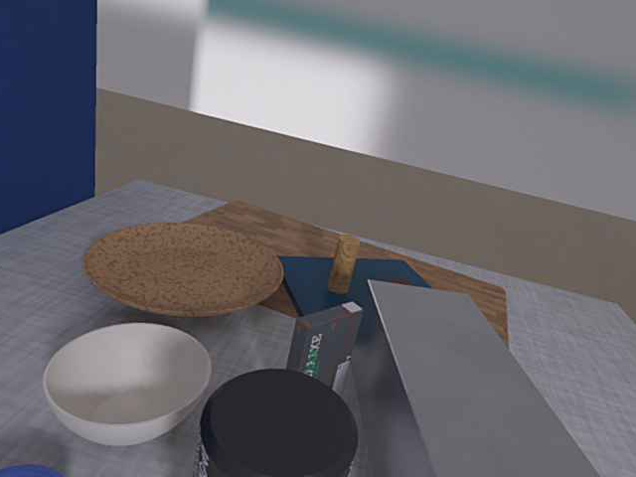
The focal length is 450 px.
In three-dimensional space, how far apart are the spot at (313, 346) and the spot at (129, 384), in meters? 0.145 meters
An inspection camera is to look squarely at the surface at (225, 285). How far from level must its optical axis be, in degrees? 90 deg
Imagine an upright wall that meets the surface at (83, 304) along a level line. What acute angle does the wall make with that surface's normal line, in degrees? 0 deg
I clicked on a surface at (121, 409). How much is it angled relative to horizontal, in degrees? 0 deg
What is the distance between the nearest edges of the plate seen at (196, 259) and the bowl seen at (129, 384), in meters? 0.051 meters
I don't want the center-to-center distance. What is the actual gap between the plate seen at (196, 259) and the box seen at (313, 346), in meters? 0.106 meters
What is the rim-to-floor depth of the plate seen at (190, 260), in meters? 0.020 meters
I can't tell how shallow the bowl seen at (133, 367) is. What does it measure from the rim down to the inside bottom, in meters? 0.043 meters
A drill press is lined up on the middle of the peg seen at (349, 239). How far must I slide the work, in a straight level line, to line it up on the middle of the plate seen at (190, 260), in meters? 0.173 meters
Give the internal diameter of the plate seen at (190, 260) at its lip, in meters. 0.206 meters
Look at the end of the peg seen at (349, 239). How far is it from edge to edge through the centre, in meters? 0.025 meters
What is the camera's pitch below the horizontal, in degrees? 22 deg
